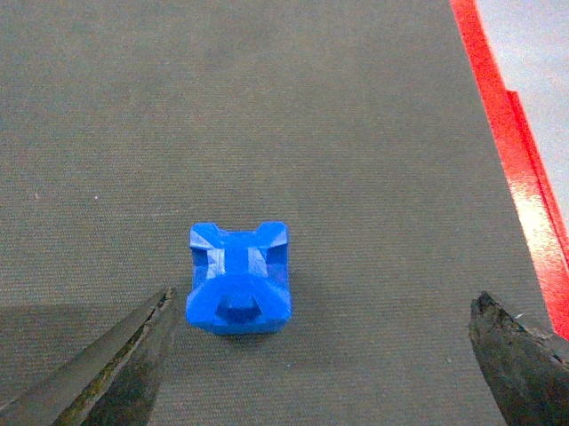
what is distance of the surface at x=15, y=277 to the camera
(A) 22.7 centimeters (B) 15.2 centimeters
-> (A)
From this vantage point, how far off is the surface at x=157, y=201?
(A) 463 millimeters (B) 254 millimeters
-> (B)
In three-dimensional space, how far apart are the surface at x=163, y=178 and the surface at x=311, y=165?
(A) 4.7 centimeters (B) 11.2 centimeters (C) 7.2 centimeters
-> (B)
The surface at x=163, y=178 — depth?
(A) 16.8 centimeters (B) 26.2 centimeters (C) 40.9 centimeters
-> (B)
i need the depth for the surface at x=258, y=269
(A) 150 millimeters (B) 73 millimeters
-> (A)
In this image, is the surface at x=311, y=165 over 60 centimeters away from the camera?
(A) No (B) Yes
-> (A)
